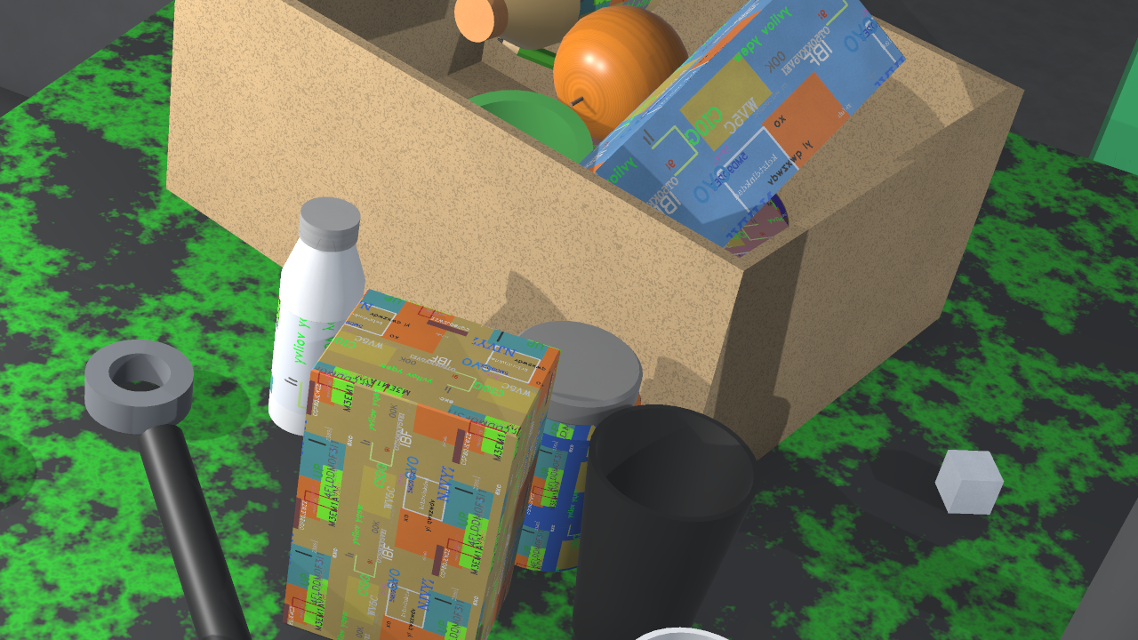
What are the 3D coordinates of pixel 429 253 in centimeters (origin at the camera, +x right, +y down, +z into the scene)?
(-7.7, -3.7, 97.6)

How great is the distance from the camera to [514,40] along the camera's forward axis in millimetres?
1055

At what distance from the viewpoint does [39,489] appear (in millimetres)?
882

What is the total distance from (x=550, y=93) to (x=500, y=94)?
0.260 m

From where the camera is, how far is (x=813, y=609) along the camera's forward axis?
91.0cm

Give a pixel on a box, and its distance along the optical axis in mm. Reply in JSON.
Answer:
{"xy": [414, 475], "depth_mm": 764}

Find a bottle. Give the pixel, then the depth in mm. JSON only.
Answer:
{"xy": [313, 302], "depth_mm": 895}

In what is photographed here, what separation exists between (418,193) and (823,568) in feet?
0.972

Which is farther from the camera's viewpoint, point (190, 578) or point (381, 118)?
point (381, 118)

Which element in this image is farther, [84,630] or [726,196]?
[726,196]

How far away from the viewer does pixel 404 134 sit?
3.123ft

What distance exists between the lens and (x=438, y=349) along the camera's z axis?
0.774 meters

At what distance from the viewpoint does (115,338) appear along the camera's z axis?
98.5 cm

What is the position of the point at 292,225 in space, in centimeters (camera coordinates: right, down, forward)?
(-16.3, -5.6, 104.3)

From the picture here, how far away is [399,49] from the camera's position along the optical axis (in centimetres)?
121.8

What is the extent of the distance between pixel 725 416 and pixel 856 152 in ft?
0.919

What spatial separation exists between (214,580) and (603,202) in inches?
10.45

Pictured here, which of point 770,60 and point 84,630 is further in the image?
point 770,60

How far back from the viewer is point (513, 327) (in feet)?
3.136
